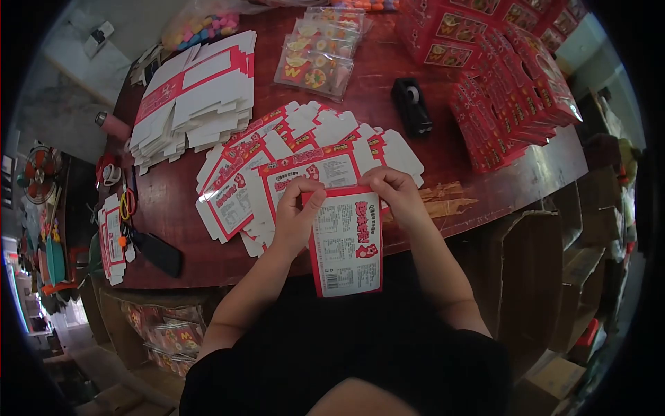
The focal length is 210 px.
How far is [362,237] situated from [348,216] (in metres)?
0.045

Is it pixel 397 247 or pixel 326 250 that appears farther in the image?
pixel 397 247

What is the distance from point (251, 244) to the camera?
0.455 metres

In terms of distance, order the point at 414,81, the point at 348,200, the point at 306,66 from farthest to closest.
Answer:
the point at 306,66
the point at 414,81
the point at 348,200

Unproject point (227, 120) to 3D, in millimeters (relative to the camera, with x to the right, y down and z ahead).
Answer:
(-252, -208, 468)

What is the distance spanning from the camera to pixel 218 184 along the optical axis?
18.70 inches

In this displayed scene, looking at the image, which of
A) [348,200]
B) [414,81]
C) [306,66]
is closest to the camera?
[348,200]

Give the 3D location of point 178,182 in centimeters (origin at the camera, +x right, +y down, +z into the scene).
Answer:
(-42.2, -6.0, 49.5)

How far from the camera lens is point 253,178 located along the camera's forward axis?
0.446 metres

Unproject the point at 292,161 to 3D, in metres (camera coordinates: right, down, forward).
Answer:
(-0.074, -0.090, 0.446)

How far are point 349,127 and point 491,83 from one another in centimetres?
34.7

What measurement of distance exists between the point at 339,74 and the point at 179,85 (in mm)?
490

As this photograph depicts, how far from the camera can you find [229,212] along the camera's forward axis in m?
0.461

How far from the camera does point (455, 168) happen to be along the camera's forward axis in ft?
1.560

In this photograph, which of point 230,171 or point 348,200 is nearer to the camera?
point 348,200

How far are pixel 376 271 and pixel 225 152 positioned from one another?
0.448 m

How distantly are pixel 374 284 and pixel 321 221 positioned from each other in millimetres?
157

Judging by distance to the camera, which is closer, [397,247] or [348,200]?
[348,200]

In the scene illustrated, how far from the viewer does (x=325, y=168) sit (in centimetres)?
44.6

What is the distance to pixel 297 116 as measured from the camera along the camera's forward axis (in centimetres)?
48.3

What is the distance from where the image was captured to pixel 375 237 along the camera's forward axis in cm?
33.9

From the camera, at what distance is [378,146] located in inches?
18.09

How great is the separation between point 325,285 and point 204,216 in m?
0.347
